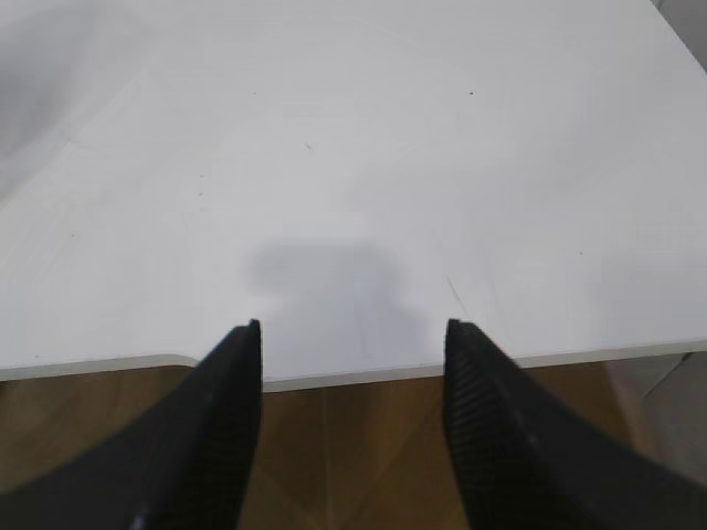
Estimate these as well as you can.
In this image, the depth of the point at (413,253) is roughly 38.4 centimeters.
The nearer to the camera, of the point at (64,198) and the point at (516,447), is the point at (516,447).
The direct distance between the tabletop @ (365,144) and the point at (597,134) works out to 19.1 centimeters.
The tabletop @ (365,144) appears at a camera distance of 44.8 centimeters.
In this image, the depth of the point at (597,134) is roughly 45.0 centimeters.
